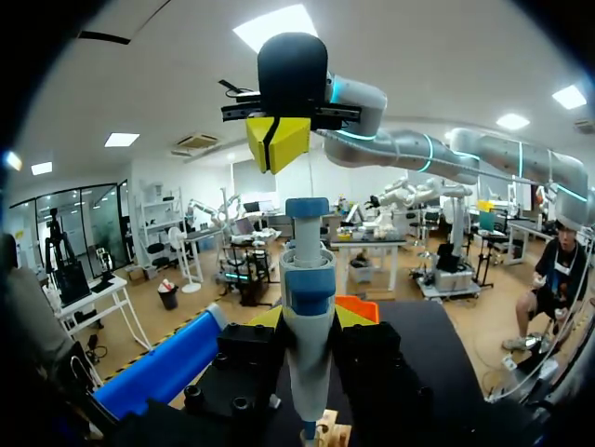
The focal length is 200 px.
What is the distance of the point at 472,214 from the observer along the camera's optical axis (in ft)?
11.864

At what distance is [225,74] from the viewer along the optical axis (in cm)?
146.4

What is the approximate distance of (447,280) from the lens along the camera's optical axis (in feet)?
5.594

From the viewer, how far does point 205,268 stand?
344.2 centimetres

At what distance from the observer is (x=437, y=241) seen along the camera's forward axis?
3909mm

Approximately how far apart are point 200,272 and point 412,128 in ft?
15.725

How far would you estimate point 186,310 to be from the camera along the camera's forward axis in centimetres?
197.8

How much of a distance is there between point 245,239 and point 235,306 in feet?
2.684

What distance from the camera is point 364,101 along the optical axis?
11.39 inches

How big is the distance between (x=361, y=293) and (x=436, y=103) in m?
3.109

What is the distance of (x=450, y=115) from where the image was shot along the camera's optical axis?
2.410 m

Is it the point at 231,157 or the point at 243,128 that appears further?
the point at 231,157

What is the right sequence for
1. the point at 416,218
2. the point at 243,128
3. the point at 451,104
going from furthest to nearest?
the point at 416,218 > the point at 243,128 > the point at 451,104

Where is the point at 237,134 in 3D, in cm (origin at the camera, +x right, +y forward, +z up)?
(-143.0, 353.5, 203.0)

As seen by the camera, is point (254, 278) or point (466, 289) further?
point (254, 278)

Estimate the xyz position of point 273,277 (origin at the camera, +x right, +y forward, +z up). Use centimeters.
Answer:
(-51.1, 297.6, -67.9)

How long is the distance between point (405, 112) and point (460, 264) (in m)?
2.645
